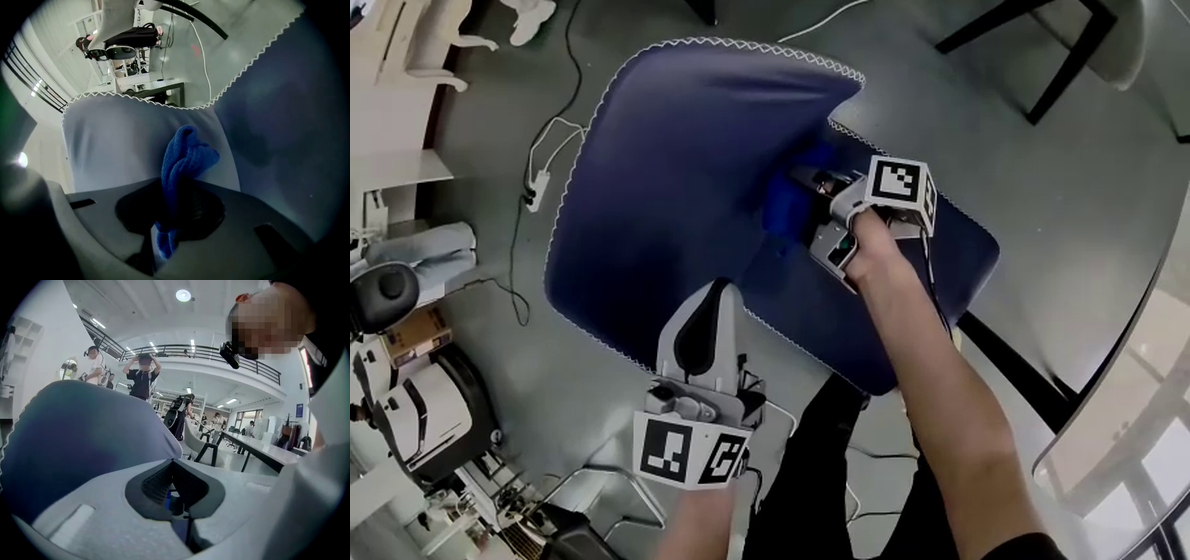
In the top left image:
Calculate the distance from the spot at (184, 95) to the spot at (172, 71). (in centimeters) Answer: 48.9 centimeters
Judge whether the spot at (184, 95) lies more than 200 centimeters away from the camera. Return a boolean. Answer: false
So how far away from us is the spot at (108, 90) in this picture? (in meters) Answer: 2.036 meters
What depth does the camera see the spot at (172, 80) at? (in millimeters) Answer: 1133 millimeters
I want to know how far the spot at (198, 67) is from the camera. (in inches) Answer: 23.5 inches
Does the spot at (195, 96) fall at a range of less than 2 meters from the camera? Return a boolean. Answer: true
